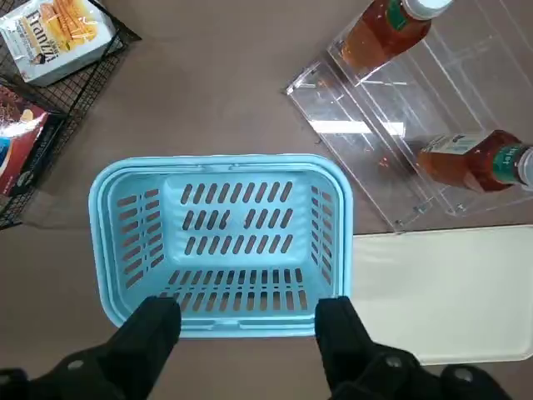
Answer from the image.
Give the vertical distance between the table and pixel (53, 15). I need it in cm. It's 5.1 centimetres up.
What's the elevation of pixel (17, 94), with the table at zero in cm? Its height is 6.1 centimetres.
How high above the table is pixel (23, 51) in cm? Its height is 4.6 centimetres.
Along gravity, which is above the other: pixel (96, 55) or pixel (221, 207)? Pixel (96, 55) is higher.
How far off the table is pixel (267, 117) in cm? It's 0.0 centimetres up.
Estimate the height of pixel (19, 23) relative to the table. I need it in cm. It's 4.6 centimetres up.
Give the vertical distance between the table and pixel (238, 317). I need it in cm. It's 16.5 centimetres up.
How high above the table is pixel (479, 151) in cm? Its height is 20.6 centimetres.
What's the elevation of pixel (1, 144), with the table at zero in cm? It's 6.3 centimetres up.
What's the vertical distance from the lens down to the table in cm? The camera is at 56.3 centimetres.
